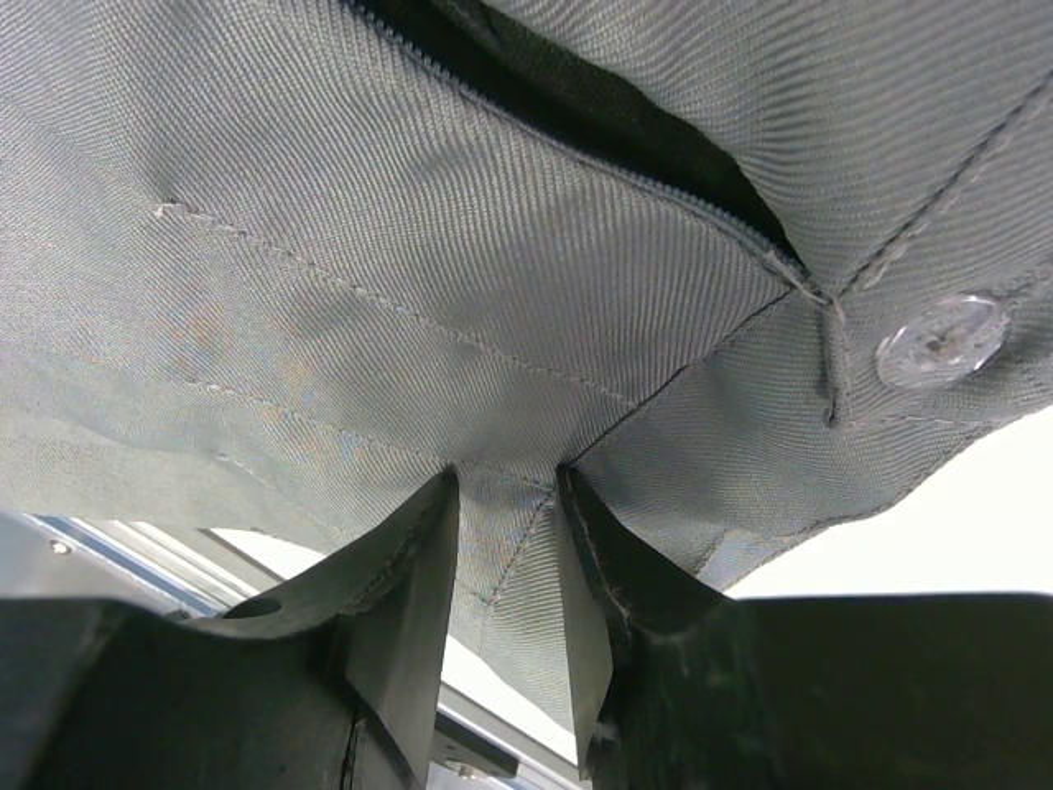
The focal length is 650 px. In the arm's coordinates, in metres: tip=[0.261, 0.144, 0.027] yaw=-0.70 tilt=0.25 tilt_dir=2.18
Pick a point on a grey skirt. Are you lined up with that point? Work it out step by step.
Grey skirt: at (329, 247)
Going straight down, the gripper lands at: (507, 484)
Offset right in the picture ≈ -0.027 m
Offset up in the picture ≈ 0.061 m
Picture right, in the arm's axes = (cos(yaw), sin(yaw)) = (cos(-0.70), sin(-0.70)) = (0.765, -0.644)
Picture up, in the arm's axes = (-sin(yaw), cos(yaw)) = (0.644, 0.765)
Move = offset right * picture right + offset up * picture up = -0.027 * (0.765, -0.644) + 0.061 * (0.644, 0.765) = (0.019, 0.064) m
New position = tip + move = (0.261, 0.144) + (0.019, 0.064) = (0.280, 0.208) m
Distance to move = sqrt(0.019^2 + 0.064^2) = 0.067 m
Lined up (within 0.02 m)? 0.067 >= 0.02, so no
